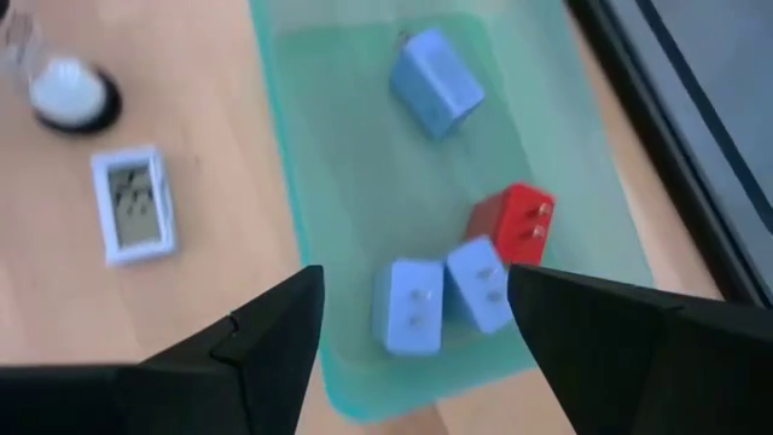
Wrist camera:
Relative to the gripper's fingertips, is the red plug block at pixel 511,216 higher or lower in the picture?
higher

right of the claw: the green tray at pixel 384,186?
nope

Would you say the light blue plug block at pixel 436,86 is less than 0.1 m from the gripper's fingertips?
nope

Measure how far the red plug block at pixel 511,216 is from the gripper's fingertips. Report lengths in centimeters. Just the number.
12.5

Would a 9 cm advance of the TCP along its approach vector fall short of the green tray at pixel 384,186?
yep

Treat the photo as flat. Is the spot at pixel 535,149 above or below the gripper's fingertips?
above

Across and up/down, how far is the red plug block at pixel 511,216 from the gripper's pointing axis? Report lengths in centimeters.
right 5.9 and down 2.1

